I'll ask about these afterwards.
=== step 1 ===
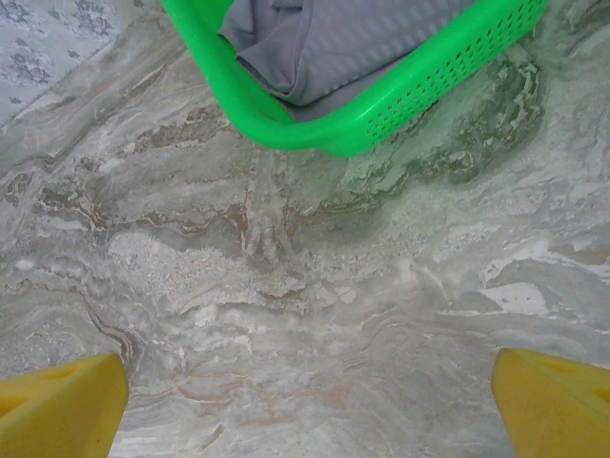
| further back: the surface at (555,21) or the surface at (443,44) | The surface at (555,21). |
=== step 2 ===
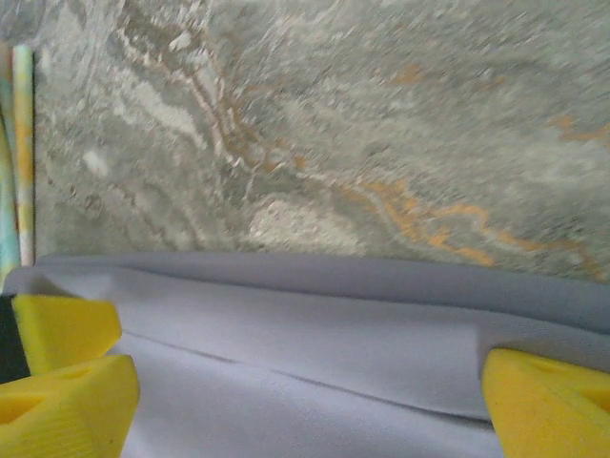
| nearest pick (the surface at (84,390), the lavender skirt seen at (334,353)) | The surface at (84,390). |
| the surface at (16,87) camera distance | 278 millimetres. |
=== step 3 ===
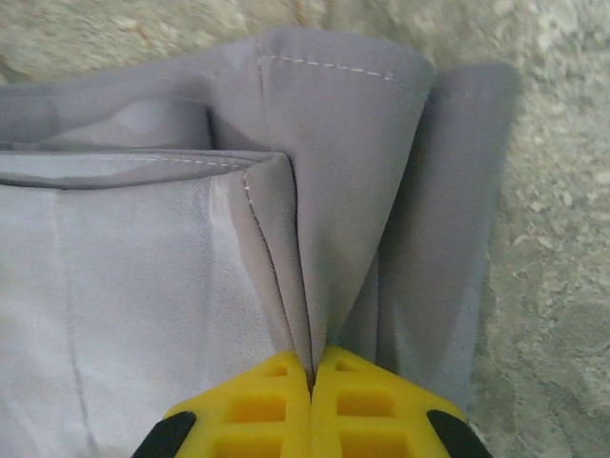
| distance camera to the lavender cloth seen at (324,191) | 94 millimetres. |
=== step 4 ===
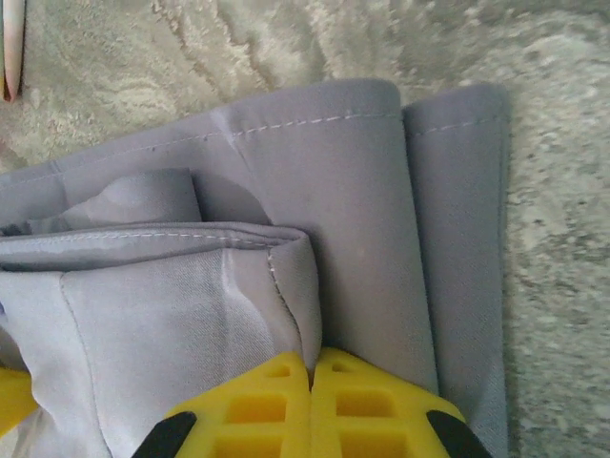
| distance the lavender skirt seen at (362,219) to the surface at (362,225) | 1 millimetre. |
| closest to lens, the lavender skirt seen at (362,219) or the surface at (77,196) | The lavender skirt seen at (362,219). |
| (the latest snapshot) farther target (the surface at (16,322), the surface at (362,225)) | The surface at (16,322). |
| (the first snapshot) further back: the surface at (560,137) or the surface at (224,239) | The surface at (224,239). |
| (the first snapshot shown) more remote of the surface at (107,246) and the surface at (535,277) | The surface at (107,246). |
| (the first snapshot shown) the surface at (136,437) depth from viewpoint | 306 millimetres. |
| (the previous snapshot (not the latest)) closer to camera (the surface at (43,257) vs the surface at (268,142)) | The surface at (268,142). |
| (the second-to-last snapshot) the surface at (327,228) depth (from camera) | 93 millimetres. |
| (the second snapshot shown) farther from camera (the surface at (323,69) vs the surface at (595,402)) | The surface at (323,69). |
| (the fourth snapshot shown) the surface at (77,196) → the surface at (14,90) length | 85 millimetres. |
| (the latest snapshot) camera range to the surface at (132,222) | 117 millimetres. |
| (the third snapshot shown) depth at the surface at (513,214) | 86 millimetres. |
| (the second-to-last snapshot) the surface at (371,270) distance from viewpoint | 99 millimetres. |
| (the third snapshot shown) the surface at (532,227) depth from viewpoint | 85 millimetres. |
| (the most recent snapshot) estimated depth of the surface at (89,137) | 161 millimetres. |
